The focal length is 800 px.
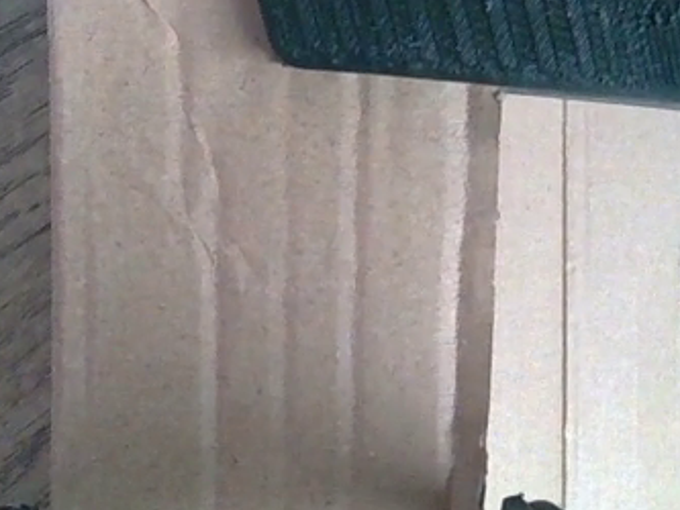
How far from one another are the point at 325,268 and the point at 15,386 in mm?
105

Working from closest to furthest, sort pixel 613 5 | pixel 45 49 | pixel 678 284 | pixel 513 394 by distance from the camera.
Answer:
pixel 613 5 → pixel 45 49 → pixel 513 394 → pixel 678 284

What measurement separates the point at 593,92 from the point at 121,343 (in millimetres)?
55

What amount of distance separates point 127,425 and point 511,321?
150 millimetres

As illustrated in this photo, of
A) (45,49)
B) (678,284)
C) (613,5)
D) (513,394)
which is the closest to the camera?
(613,5)

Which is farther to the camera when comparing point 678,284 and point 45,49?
point 678,284

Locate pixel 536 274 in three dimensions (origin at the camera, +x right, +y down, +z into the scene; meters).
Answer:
(0.053, 0.005, 0.223)

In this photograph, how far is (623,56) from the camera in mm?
78

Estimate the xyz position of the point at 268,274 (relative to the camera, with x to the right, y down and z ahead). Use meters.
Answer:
(-0.008, 0.002, 0.087)

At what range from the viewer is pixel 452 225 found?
0.089m

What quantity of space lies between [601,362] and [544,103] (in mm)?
75

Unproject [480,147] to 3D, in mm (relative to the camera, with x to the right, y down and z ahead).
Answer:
(15, -12, 89)

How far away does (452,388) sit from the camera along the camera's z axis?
0.091 metres

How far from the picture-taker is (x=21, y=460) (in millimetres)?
164

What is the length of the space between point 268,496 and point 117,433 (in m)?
0.018

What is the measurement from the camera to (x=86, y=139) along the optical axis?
0.083 metres

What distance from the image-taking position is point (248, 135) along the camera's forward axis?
0.280ft

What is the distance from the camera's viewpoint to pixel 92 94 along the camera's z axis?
3.27 inches

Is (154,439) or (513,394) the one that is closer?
(154,439)

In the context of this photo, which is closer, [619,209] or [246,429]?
[246,429]

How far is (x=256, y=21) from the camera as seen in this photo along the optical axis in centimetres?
8.4

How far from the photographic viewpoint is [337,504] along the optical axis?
9.1cm

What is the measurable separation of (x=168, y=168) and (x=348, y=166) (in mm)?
19
